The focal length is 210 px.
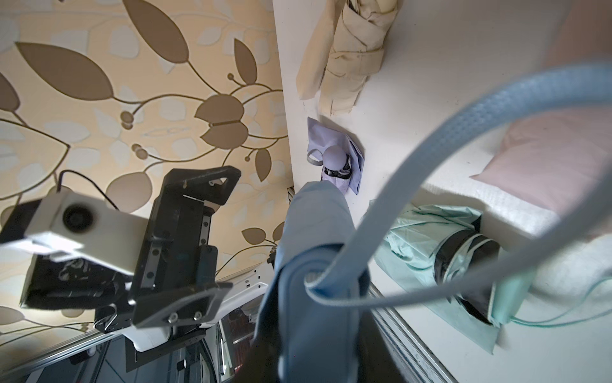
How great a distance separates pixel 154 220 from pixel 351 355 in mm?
238

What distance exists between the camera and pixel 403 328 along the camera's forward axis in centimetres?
35.4

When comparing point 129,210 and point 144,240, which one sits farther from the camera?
point 129,210

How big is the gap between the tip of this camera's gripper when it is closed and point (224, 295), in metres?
0.143

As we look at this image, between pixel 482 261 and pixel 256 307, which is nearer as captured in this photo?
pixel 482 261

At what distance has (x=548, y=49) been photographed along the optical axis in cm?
14.0

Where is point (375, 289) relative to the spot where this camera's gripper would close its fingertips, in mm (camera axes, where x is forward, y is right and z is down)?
(309, 122, 129)

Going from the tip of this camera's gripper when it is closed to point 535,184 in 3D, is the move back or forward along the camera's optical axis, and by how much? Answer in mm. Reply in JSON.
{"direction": "forward", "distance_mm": 33}

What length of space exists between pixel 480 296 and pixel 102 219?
33.8 centimetres

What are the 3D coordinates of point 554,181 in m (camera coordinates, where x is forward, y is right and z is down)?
(0.121, 0.138, -0.003)

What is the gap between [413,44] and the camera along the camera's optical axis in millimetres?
220

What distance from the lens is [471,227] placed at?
209 millimetres

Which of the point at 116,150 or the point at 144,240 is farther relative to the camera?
the point at 116,150

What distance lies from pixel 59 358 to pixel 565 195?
47.12 inches

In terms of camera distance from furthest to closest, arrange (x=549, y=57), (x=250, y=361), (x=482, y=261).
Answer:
(x=482, y=261) > (x=549, y=57) > (x=250, y=361)

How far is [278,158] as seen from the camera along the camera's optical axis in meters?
0.775

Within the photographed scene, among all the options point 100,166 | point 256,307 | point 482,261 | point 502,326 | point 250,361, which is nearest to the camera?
point 250,361

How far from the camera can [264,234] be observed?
872 millimetres

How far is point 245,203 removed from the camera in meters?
0.785

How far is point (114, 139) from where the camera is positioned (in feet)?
1.843

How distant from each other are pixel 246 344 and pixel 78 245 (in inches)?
15.97

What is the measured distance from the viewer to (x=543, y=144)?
12.2cm

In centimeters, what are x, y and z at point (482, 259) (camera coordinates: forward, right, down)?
(18.2, 14.5, 5.6)

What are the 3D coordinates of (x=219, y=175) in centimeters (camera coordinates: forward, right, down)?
(23.8, -10.1, -1.3)

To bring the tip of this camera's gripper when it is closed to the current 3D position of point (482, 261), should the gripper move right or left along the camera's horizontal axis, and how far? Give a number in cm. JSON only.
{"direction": "right", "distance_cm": 14.4}

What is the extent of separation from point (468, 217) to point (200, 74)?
674 mm

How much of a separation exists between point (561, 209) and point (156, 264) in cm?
32.6
